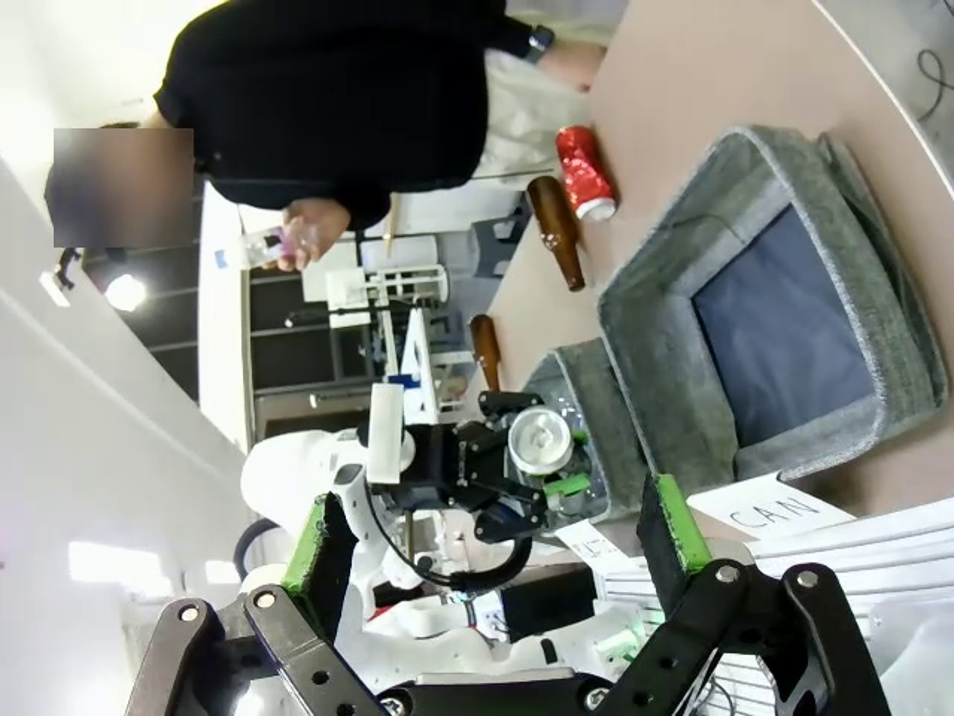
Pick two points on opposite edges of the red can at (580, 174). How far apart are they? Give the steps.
True span ≈ 5.5 cm
Endpoints: (563, 181), (603, 167)
Apparent span = sqrt((603 - 563)^2 + (181 - 167)^2) = 42 px
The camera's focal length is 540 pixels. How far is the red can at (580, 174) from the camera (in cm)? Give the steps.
Depth = focal length * true span / apparent span = 540 * 5.5 / 42 = 70.7 cm
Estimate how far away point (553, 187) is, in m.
0.787
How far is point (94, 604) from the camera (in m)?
1.868
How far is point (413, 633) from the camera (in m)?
1.850
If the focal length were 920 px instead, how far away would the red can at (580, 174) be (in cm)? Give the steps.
Depth = focal length * true span / apparent span = 920 * 5.5 / 42 = 120.5 cm
